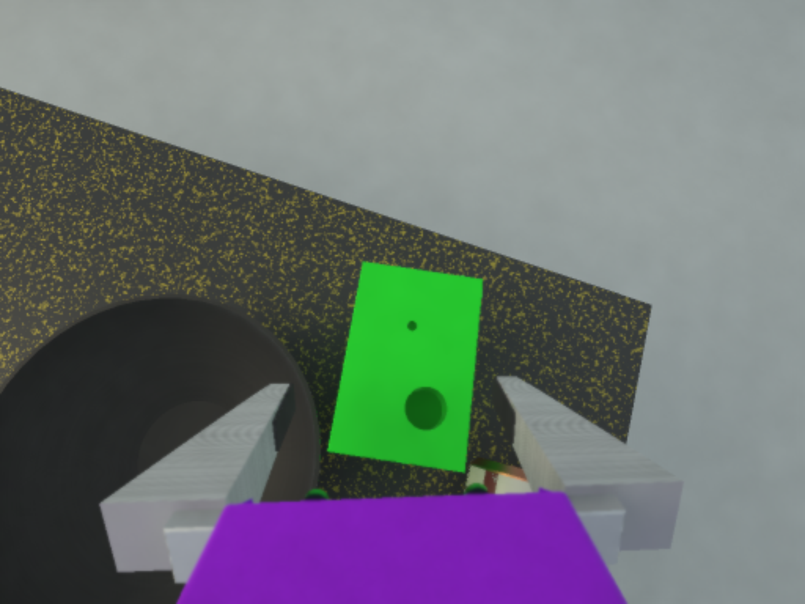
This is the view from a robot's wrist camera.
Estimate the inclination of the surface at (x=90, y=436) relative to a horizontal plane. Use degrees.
34
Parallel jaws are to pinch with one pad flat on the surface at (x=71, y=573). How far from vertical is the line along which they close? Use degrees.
46
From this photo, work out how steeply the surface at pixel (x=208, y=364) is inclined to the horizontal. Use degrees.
33
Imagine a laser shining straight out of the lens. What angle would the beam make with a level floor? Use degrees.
73
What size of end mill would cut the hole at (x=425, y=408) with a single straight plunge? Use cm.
2
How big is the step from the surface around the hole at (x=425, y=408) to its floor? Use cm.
2
